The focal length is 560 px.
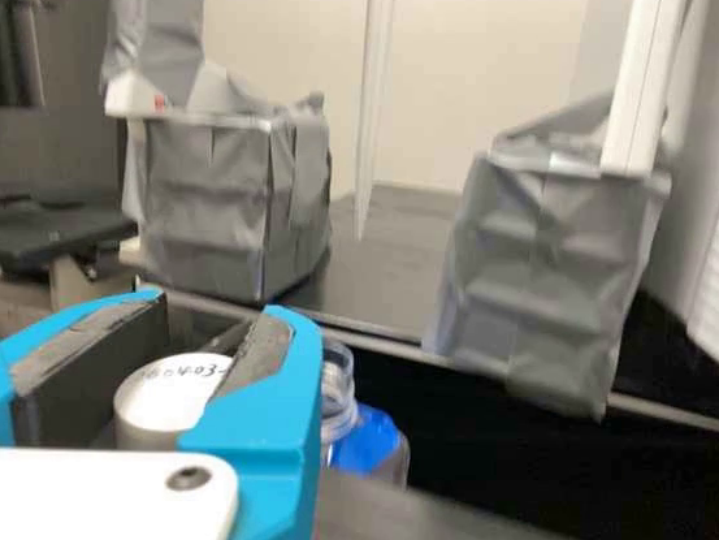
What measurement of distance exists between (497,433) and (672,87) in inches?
12.27

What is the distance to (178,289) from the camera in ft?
1.266

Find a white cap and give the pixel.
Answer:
[172, 388]

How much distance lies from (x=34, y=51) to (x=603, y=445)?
1.759ft

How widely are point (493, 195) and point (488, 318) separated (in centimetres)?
6.2

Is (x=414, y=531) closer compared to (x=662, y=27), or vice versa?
(x=414, y=531)

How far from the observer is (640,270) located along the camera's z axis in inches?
9.89

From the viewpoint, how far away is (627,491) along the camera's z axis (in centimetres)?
47.0

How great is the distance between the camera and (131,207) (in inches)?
14.82

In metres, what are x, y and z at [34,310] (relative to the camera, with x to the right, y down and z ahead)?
(-0.235, 0.029, 0.421)

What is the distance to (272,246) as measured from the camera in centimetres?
35.5

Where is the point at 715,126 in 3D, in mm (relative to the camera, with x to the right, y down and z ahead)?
(163, -66, 260)

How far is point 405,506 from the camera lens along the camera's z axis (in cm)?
20.5

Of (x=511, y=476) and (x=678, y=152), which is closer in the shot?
(x=678, y=152)

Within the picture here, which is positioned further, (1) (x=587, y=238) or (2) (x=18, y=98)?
(2) (x=18, y=98)

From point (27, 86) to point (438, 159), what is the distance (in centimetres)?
56.7

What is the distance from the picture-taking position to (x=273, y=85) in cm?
95.1

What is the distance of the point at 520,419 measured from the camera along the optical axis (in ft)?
1.603
